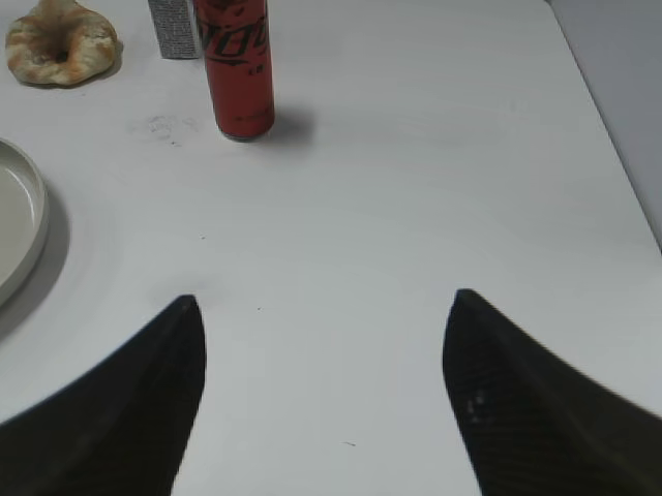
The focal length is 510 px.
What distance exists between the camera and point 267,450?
30.9 cm

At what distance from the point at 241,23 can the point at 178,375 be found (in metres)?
0.336

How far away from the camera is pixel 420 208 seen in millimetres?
426

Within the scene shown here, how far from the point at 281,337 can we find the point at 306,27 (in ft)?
1.249

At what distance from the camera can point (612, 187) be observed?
1.463 feet

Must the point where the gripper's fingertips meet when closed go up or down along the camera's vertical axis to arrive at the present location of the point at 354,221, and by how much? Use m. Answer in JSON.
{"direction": "up", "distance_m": 0.032}

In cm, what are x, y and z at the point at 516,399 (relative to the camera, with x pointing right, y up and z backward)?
(2.9, -2.7, -8.2)

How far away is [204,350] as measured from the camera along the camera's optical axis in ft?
0.389

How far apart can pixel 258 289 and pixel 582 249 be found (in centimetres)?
25.6

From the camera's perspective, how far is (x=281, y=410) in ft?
1.059

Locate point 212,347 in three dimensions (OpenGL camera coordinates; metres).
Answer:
(-0.082, -0.081, -0.347)

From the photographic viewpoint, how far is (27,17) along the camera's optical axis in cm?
49.9

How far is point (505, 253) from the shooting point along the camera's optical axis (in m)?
0.400

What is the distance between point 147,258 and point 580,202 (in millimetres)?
358

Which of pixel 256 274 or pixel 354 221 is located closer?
pixel 256 274

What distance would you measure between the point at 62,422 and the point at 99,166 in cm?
41.5

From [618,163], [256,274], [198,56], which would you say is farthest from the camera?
[198,56]

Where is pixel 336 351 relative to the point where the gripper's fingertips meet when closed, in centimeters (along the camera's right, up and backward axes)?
(0.4, -5.8, -22.6)

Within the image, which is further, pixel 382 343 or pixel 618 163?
pixel 618 163

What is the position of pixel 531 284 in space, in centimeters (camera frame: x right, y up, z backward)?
(14.9, -4.2, -38.4)

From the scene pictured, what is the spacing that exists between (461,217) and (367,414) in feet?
0.597

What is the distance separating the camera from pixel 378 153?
46.4 cm

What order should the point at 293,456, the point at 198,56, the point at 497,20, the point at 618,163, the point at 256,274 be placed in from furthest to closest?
the point at 497,20, the point at 198,56, the point at 618,163, the point at 256,274, the point at 293,456

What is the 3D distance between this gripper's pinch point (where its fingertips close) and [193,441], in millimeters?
231

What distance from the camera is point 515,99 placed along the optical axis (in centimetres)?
51.4

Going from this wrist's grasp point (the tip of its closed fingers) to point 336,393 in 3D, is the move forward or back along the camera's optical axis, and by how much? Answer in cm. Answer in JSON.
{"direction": "forward", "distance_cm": 20.9}

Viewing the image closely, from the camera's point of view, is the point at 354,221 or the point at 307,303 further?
the point at 354,221
